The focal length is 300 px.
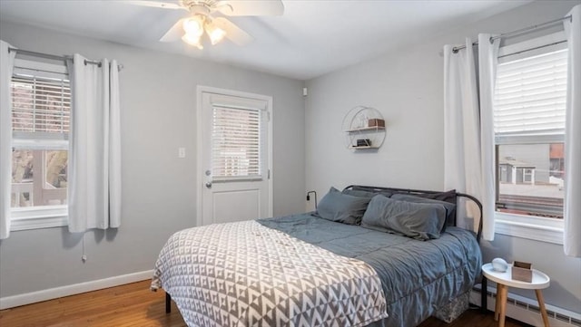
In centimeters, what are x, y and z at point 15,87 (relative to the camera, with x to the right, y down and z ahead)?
(-244, -68, 264)

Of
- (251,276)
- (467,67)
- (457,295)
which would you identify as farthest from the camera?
(467,67)

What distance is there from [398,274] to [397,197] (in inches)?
46.9

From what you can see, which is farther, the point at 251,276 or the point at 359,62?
the point at 359,62

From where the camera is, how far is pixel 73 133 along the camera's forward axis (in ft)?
8.97

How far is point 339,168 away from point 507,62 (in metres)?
2.10

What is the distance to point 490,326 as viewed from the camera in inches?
88.0

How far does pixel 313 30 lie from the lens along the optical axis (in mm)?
2750

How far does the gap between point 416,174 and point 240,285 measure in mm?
2292

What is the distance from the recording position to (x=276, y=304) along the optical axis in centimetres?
131

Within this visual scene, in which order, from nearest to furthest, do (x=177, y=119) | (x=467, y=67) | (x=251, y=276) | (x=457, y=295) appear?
(x=251, y=276)
(x=457, y=295)
(x=467, y=67)
(x=177, y=119)

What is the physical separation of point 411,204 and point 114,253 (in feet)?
9.60

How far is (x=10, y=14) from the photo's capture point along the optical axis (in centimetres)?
246

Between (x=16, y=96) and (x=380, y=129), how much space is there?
11.6 feet

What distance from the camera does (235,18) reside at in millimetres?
2514

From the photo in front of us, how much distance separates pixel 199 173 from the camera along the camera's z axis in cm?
354

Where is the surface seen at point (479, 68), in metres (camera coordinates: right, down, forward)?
(1.54, -0.77, 2.41)

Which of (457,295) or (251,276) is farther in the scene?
(457,295)

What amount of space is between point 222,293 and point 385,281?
0.90 m

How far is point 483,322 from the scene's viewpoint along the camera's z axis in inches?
90.5

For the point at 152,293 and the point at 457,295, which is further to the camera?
the point at 152,293

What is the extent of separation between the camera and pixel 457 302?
2.33 m

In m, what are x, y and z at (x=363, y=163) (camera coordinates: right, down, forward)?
(0.89, 0.00, 3.61)
